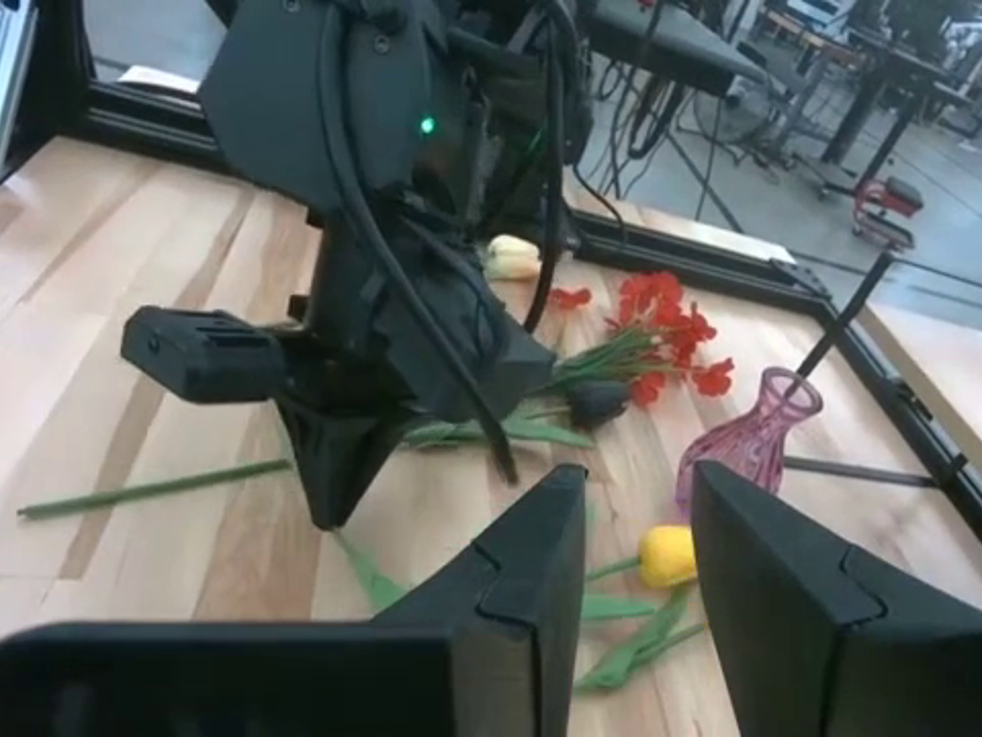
Aligning the claw with the green stem near (88, 502) in the gripper frame takes 229mm to the left and 102mm down.
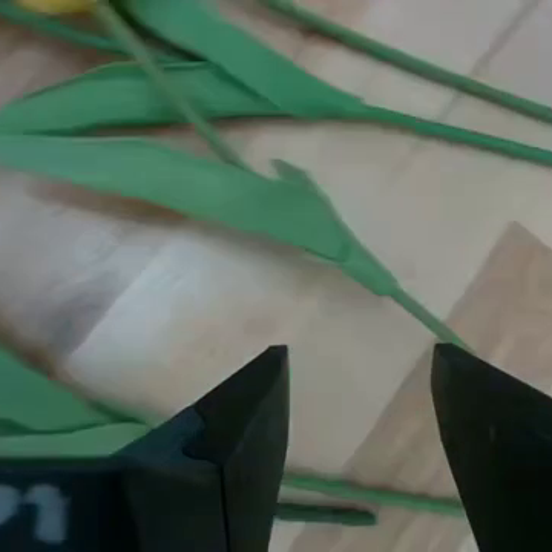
Aligning the claw with the green stem near (381, 51) in the gripper frame takes 11mm to the right and 72mm up.
